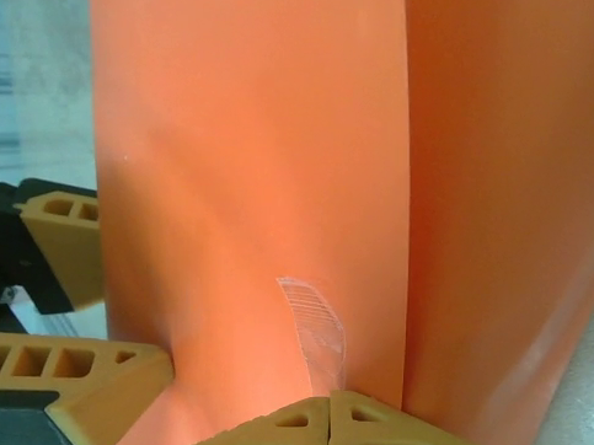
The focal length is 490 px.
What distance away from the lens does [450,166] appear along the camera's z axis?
0.270 feet

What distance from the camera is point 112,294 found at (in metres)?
0.189

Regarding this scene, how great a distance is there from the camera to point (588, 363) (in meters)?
0.120

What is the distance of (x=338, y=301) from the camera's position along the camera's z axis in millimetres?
98

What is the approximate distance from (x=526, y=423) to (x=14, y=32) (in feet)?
1.955

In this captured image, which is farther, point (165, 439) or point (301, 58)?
point (165, 439)

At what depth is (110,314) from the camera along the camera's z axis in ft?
0.644

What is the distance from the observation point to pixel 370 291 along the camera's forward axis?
9.1cm

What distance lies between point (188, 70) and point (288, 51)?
0.121 feet

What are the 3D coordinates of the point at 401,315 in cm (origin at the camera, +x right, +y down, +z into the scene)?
(1.9, 1.7, 8.7)

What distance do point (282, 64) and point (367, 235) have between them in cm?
4.0

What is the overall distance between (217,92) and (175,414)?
11.5 centimetres

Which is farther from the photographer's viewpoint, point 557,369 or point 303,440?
point 557,369

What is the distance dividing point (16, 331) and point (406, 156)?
19.2 cm

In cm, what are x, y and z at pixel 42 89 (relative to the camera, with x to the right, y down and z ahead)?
(-24.4, -12.8, 48.6)

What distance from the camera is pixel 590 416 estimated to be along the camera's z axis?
12.2 centimetres

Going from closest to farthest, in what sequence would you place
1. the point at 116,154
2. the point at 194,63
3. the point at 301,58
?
the point at 301,58 < the point at 194,63 < the point at 116,154

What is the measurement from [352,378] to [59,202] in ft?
0.526

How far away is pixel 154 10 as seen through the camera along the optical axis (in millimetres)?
131

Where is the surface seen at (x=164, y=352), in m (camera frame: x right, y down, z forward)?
(-0.045, 0.044, 0.165)

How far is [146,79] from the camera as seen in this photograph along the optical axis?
0.140 metres

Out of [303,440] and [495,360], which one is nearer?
[303,440]

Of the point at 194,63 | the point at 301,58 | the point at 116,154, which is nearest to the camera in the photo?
the point at 301,58
